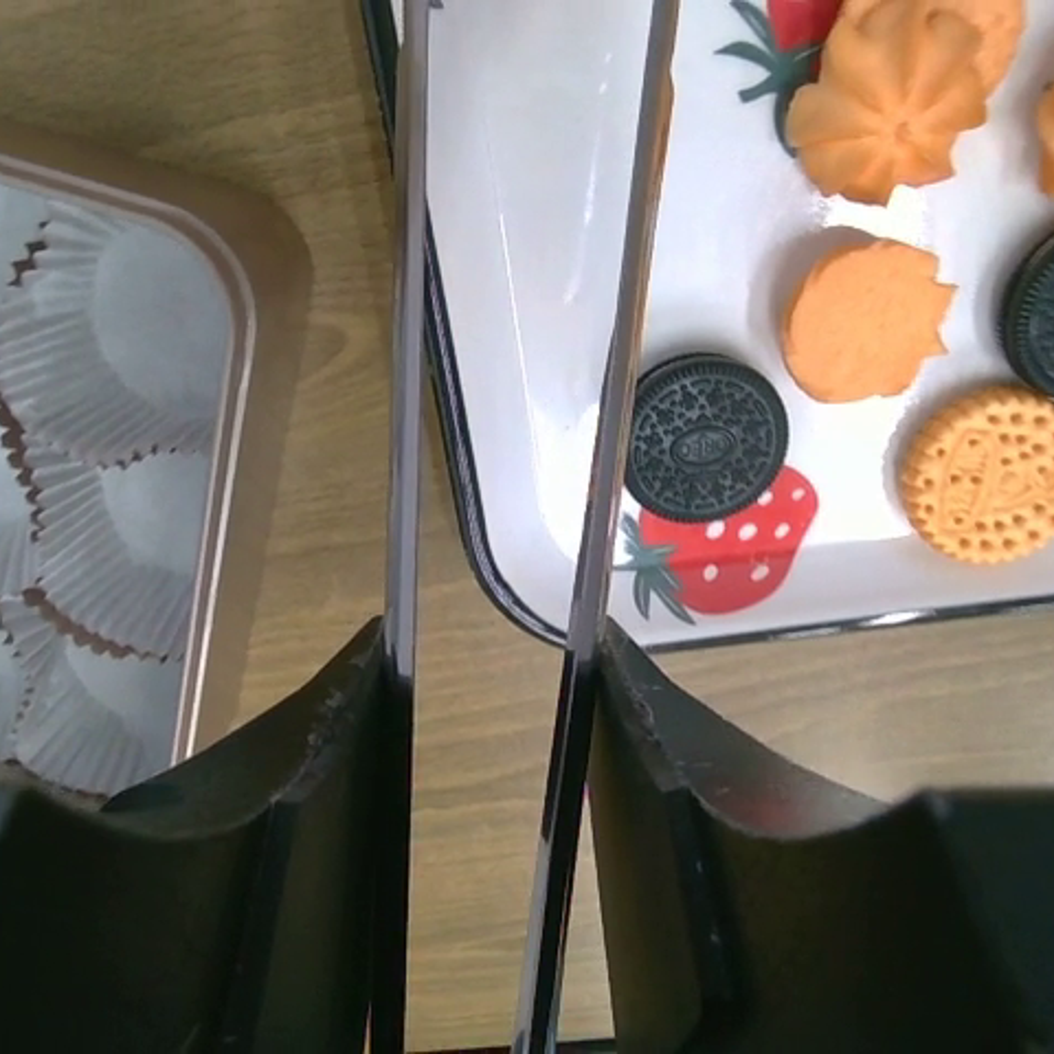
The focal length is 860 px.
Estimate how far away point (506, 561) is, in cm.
24.6
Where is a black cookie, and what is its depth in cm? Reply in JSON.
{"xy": [710, 418], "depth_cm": 22.5}
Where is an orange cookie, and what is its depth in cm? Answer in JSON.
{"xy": [993, 481], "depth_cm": 23.0}
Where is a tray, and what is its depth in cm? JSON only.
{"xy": [534, 82], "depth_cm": 20.4}
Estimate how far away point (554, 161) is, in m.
0.211
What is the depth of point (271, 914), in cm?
6.5
